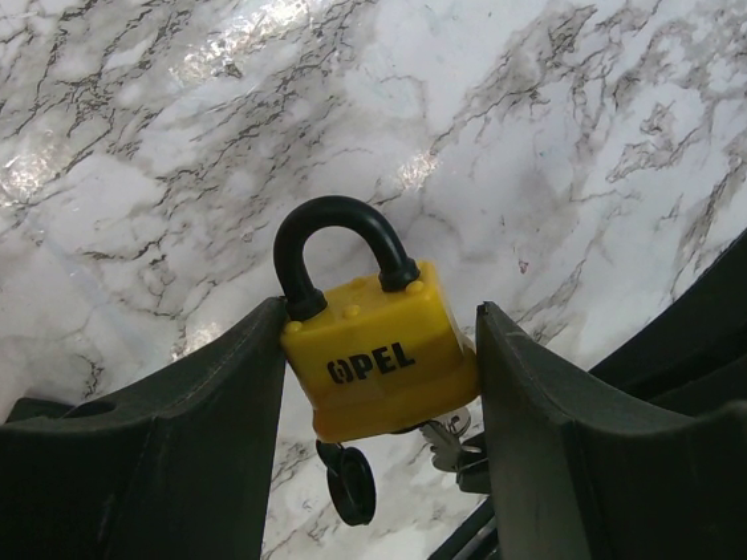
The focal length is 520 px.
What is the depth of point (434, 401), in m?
0.135
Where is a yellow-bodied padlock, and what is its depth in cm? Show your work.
Location: (381, 360)
Edge pixels: (321, 198), (408, 427)
Size in pixels = √((408 - 321)² + (427 - 198)²) = 245 px
Actual size ≈ 6.4 cm
Distance = focal length · actual size / size in pixels = 520 · 6.4 / 245 = 13.6 cm
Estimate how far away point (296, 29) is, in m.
0.224
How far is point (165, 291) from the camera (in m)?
0.215
